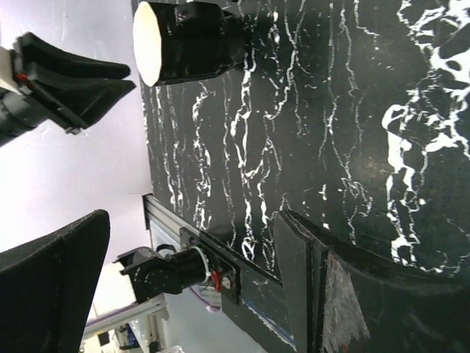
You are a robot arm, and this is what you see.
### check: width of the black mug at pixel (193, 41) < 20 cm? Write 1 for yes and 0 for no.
1

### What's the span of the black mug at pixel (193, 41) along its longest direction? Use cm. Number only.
12.5

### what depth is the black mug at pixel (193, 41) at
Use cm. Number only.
32.1

